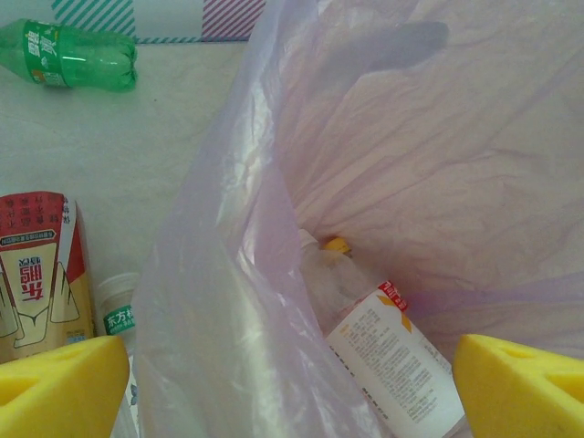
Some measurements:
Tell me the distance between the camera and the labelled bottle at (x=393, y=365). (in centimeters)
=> 25.0
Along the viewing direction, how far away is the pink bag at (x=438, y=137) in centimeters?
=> 22.9
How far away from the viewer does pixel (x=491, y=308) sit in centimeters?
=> 30.1
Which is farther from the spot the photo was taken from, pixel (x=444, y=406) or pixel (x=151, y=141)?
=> pixel (x=151, y=141)
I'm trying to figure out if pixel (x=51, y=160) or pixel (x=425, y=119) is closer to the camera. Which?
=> pixel (x=425, y=119)
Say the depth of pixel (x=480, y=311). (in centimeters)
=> 31.0
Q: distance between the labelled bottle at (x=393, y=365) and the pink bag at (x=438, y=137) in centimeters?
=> 15.8
